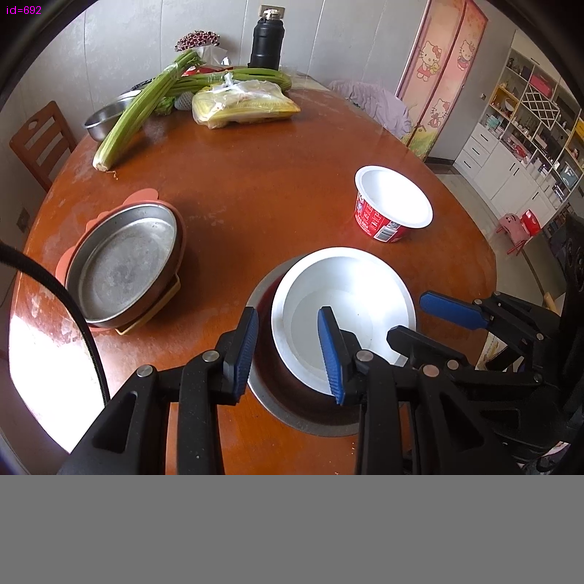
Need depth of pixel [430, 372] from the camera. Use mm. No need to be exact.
About 63 mm
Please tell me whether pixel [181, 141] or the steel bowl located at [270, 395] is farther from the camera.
Pixel [181, 141]
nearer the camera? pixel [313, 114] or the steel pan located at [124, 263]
The steel pan located at [124, 263]
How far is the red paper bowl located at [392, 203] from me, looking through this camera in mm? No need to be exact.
About 290 mm
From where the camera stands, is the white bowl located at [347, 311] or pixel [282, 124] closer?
The white bowl located at [347, 311]
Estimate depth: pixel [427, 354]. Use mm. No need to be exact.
About 100 mm
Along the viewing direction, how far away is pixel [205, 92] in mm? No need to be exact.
About 372 mm
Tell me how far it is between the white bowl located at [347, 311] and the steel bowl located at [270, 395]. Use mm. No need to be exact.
About 94 mm
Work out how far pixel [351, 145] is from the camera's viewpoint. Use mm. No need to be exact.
About 400 mm
